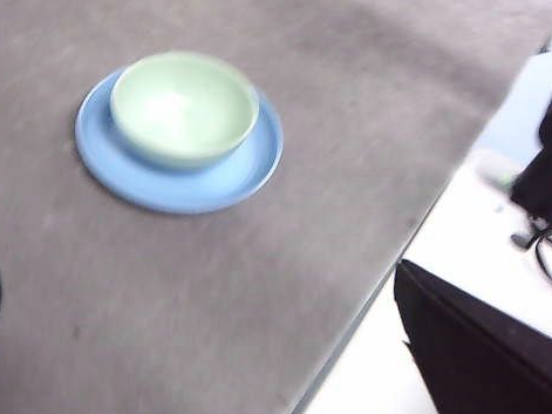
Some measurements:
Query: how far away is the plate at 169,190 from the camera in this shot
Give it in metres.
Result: 0.49 m.
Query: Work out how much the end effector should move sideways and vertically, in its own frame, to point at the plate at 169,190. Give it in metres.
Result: Left by 0.03 m, down by 0.14 m.
